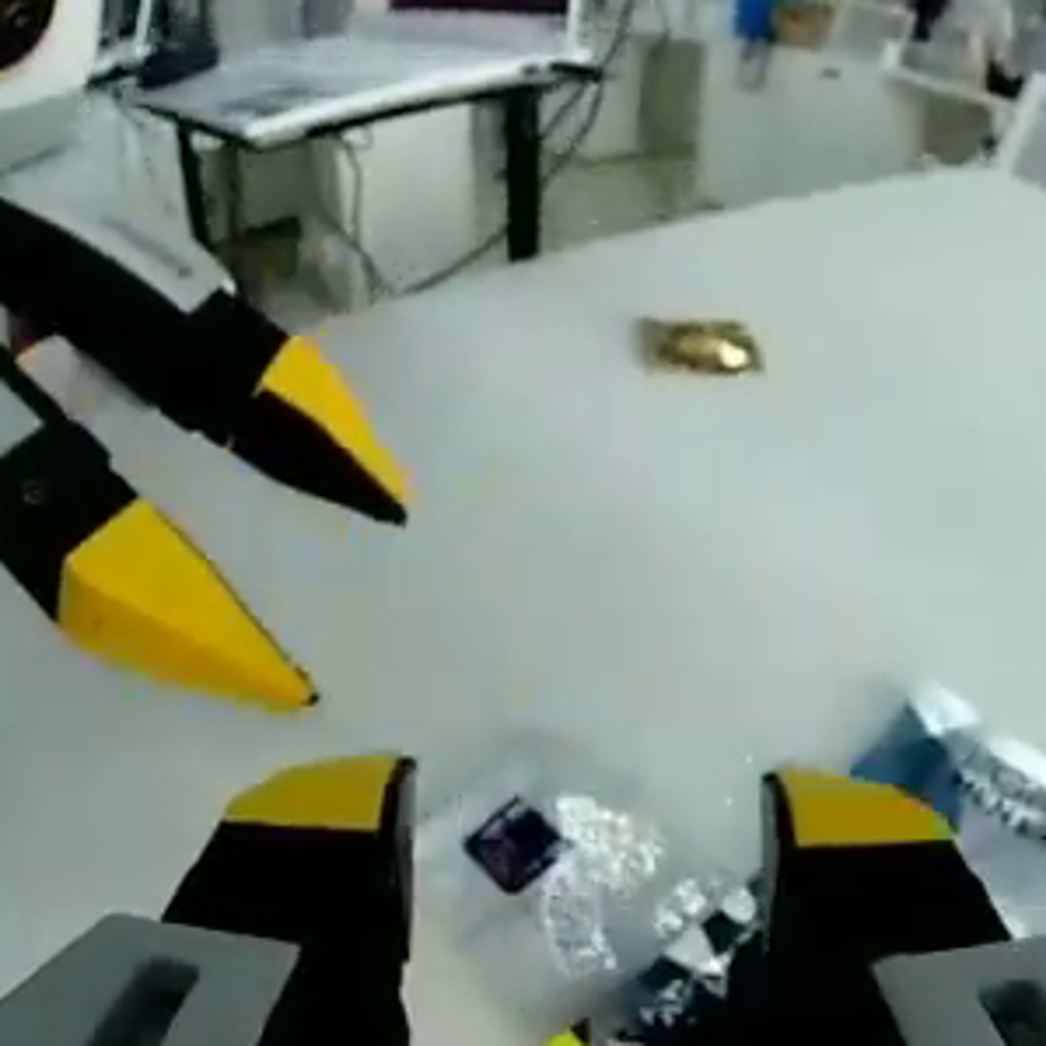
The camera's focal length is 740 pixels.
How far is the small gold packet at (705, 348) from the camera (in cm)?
39.2
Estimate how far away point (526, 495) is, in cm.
28.7
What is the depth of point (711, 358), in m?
0.376
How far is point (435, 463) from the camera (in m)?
0.303
